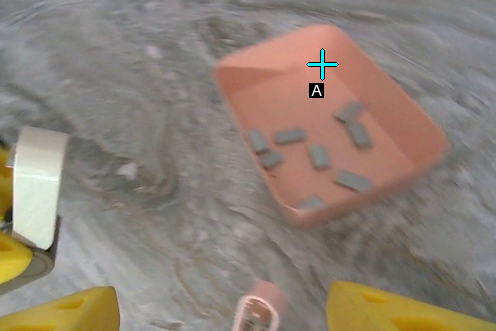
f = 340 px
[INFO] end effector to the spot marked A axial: 30.4 cm.
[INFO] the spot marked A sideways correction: Right 11.0 cm.
